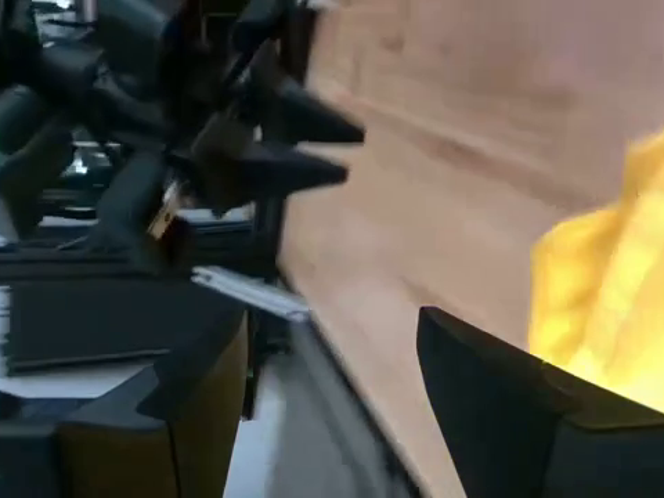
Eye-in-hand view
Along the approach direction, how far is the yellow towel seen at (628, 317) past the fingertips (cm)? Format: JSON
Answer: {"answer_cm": 6.1}
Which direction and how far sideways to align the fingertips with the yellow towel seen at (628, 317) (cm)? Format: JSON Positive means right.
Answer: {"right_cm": 12.2}
